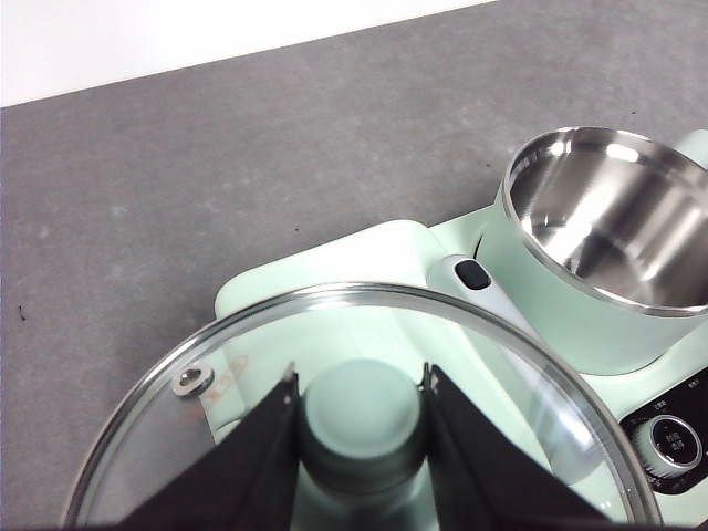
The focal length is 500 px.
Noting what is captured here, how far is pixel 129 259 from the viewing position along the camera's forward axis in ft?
1.432

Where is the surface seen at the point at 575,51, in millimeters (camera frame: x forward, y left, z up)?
(693, -293, 295)

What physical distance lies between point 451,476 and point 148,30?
0.605m

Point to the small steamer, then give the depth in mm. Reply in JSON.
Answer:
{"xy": [603, 239], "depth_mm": 408}

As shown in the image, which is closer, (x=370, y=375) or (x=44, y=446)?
(x=370, y=375)

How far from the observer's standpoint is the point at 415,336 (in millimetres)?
191

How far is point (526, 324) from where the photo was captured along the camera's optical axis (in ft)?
0.926

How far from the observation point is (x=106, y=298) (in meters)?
0.412

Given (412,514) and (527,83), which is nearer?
(412,514)

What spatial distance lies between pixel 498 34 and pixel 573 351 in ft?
1.766

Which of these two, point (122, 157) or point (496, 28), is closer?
point (122, 157)

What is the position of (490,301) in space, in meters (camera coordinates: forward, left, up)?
(0.288, -0.073, -0.020)

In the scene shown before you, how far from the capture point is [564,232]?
1.360 ft

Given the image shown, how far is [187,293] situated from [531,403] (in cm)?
32.4

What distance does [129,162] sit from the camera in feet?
1.655

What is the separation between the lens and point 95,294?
1.355 feet

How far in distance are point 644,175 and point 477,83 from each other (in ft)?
1.028

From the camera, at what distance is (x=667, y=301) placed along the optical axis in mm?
369
